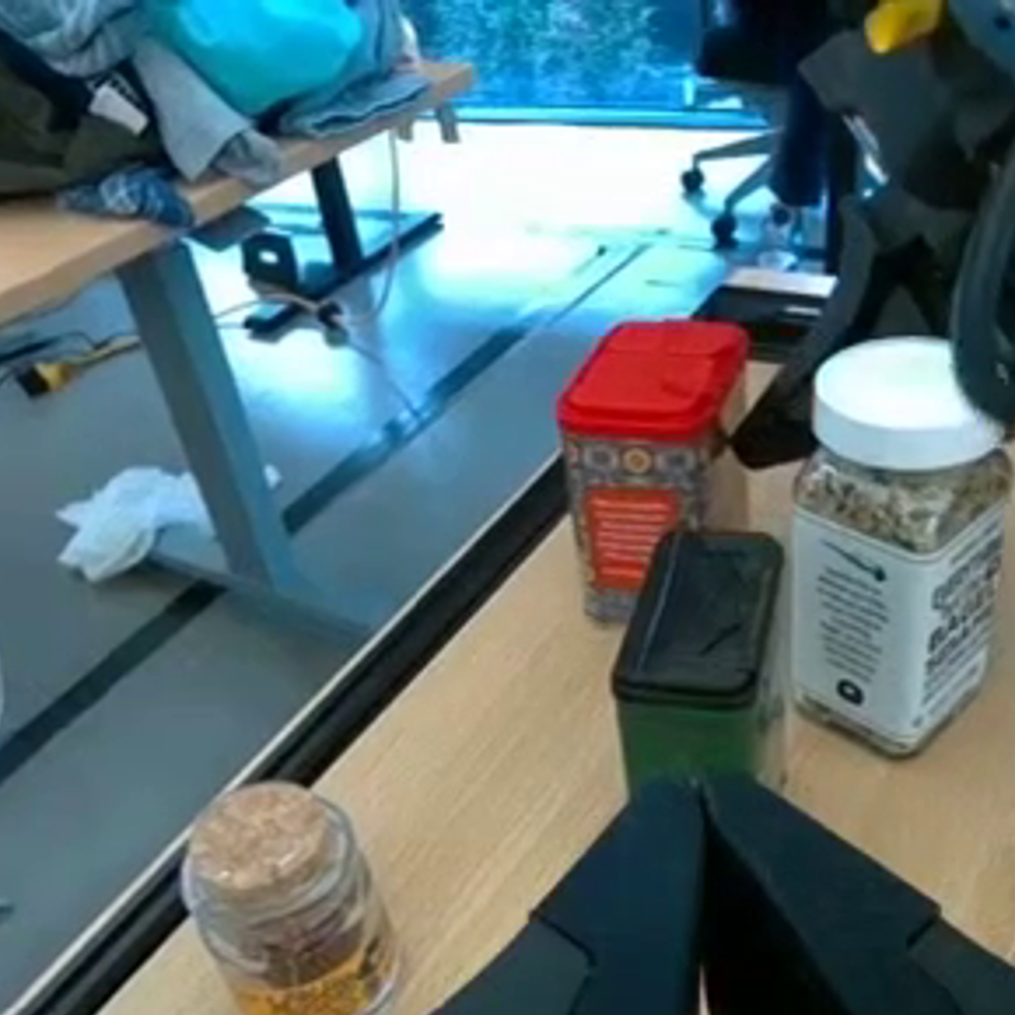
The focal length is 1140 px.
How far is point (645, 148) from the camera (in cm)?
374.5
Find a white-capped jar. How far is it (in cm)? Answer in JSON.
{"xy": [911, 474], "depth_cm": 29.2}
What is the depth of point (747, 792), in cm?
10.0
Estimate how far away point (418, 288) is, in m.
3.113
